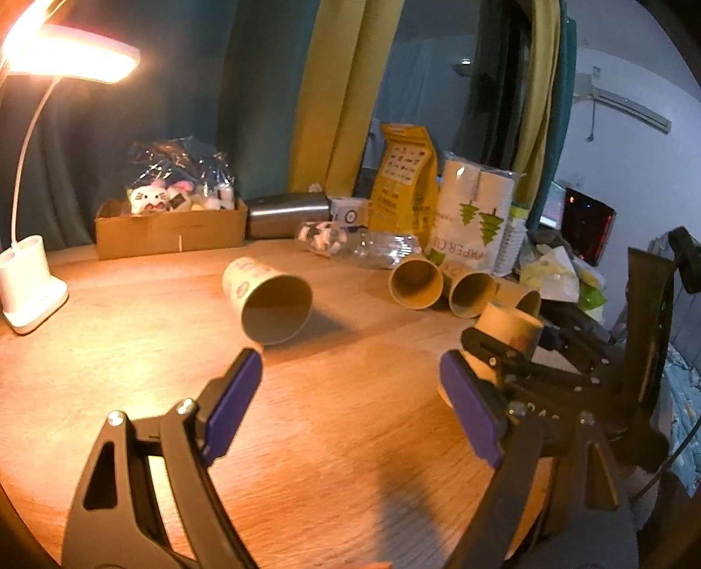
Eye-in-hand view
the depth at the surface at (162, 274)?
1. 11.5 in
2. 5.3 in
1
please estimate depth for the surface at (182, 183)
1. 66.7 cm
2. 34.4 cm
2
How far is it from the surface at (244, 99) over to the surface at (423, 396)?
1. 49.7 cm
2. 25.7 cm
1
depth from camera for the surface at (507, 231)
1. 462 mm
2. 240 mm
1
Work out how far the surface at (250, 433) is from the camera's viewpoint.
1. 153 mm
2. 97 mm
1
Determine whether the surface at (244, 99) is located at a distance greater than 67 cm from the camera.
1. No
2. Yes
1
